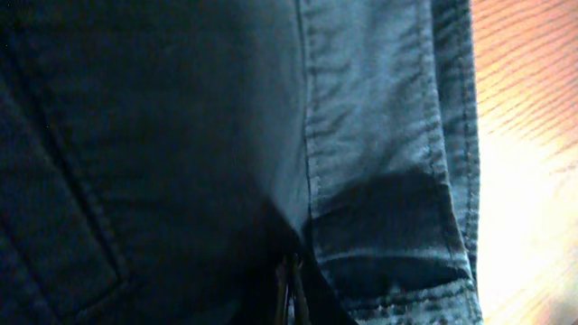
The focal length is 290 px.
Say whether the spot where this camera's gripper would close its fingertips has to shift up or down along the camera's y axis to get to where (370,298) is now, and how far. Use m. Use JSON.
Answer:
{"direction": "down", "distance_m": 0.022}

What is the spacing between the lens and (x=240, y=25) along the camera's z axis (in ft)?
0.277

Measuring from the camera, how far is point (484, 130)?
0.136 metres

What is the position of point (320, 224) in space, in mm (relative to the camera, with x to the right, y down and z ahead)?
(11, 23, 113)

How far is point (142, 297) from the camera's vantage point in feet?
0.309

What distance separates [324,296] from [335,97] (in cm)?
6.8

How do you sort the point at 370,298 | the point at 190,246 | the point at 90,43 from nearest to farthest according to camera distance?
the point at 90,43 < the point at 190,246 < the point at 370,298

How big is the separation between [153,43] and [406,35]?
0.288 ft

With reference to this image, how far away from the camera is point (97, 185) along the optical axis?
0.084 m

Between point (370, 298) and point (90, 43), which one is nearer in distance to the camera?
point (90, 43)

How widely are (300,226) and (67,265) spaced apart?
7.3 cm

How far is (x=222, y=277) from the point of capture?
0.331ft

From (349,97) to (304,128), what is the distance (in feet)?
0.068

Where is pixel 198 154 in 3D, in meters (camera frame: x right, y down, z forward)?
(-0.029, -0.003, 0.091)

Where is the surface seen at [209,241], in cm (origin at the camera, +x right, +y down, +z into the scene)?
(-2.7, 2.6, 9.8)

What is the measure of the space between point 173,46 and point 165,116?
1.9 centimetres

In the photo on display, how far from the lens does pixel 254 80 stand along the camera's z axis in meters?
0.091

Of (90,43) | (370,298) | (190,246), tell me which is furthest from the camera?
(370,298)

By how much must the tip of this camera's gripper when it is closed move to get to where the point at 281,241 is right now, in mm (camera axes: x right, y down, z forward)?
(-3, -6, 10)

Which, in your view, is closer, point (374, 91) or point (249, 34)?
point (249, 34)

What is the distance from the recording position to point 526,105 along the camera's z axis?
5.76 inches

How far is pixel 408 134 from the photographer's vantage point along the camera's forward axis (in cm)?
11.9

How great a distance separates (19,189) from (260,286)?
6.6cm

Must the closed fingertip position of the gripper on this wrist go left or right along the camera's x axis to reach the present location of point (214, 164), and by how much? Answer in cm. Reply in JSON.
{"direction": "left", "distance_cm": 2.4}

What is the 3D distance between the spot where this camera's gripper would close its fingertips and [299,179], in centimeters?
3.1

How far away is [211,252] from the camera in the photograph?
99 mm

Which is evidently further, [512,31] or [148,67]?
[512,31]
